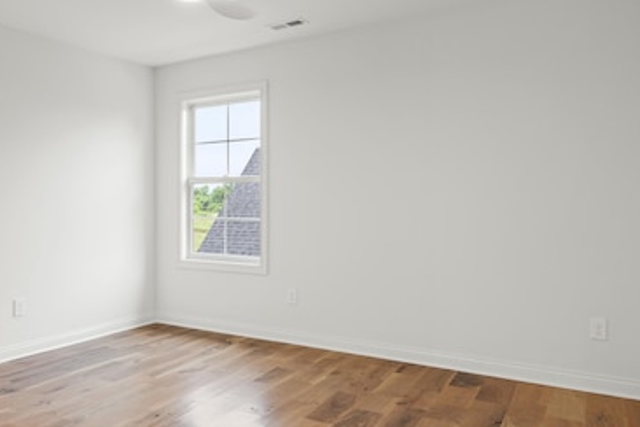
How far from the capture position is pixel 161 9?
3757mm

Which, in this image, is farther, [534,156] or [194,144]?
[194,144]

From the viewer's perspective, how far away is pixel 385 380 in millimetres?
3840

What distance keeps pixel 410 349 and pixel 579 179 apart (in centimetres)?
156

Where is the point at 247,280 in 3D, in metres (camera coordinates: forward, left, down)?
(4.95, 0.63, 0.58)

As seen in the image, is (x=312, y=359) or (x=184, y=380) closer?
(x=184, y=380)

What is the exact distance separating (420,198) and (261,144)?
1410 mm

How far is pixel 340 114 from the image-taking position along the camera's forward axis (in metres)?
4.54

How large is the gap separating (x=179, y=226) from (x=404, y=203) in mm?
2131

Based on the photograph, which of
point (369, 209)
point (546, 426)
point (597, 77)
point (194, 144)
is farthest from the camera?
point (194, 144)

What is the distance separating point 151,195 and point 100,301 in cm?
114

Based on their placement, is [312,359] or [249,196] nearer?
[312,359]

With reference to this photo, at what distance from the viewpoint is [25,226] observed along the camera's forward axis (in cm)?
407

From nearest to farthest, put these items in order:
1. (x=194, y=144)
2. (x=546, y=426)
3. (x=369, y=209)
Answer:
(x=546, y=426), (x=369, y=209), (x=194, y=144)

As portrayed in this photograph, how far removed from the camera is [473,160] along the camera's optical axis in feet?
13.5

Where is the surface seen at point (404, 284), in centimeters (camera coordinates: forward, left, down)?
(432, -58, 51)

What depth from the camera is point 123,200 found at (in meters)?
5.01

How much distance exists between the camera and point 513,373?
399 centimetres

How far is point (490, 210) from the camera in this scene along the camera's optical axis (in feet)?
13.3

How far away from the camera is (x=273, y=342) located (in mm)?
4772

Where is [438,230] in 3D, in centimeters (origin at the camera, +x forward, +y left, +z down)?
(421, -79, 11)

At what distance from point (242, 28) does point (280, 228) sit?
1.59 m

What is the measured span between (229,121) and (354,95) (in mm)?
1251
